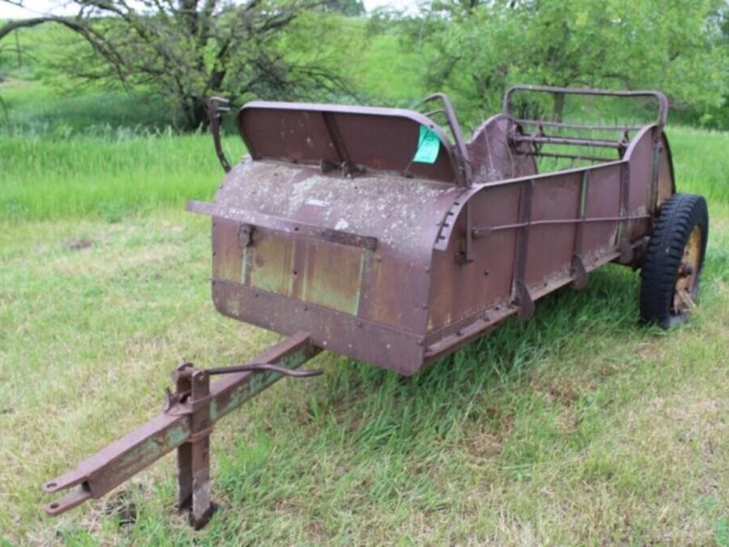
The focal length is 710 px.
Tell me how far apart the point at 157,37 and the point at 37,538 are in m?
11.3

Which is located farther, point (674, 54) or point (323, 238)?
point (674, 54)

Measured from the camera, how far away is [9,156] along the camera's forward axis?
8.98m

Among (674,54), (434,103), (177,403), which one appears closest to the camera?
(177,403)

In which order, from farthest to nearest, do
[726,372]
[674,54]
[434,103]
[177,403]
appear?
[434,103] > [674,54] > [726,372] > [177,403]

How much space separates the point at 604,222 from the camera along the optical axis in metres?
3.91

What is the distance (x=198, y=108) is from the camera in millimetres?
18157

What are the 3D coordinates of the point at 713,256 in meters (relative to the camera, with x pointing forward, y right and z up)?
(5.65, 2.78, 0.13)

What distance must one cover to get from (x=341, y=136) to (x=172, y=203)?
5.26 metres

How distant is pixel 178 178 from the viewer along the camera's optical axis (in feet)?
27.6

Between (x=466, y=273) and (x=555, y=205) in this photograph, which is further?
(x=555, y=205)

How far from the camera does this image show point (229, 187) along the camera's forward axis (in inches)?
131

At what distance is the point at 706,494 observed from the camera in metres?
2.92

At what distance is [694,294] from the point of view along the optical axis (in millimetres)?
4850

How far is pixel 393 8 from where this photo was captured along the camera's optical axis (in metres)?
18.4

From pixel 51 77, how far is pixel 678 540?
17899mm

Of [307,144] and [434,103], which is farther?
[434,103]

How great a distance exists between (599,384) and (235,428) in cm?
190

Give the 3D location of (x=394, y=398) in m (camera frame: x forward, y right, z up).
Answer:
(3.51, 0.15, -0.62)

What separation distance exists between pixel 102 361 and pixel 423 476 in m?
2.00

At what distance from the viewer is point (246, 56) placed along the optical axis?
619 inches

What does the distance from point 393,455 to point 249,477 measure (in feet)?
2.12

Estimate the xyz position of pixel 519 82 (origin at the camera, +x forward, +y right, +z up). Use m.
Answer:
(11.40, 2.49, 3.06)
